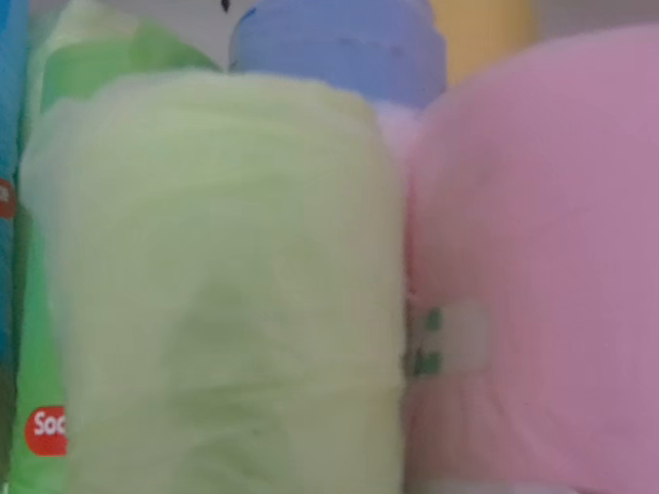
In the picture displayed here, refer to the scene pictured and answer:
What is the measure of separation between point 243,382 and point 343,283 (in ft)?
0.059

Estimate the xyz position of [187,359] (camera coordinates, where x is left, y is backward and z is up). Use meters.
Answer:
(0.018, -0.079, -0.013)

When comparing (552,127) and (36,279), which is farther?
(36,279)

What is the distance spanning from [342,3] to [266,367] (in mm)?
81

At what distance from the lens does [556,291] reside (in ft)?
0.319

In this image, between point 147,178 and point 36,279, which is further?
point 36,279

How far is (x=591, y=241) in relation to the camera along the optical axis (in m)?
0.099

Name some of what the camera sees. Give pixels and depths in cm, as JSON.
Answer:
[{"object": "pale green roll", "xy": [235, 420], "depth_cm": 7.8}]

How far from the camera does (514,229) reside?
101 millimetres

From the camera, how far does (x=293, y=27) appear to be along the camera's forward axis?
0.138 meters

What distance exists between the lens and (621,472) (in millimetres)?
90

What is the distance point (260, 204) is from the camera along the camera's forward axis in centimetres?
8.4

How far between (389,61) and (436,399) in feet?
0.210

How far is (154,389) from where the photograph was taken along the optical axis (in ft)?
0.257

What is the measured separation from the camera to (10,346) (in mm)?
138

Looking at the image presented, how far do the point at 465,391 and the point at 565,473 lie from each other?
1.5 centimetres

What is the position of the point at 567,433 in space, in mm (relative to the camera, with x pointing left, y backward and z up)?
(-29, -92, -23)
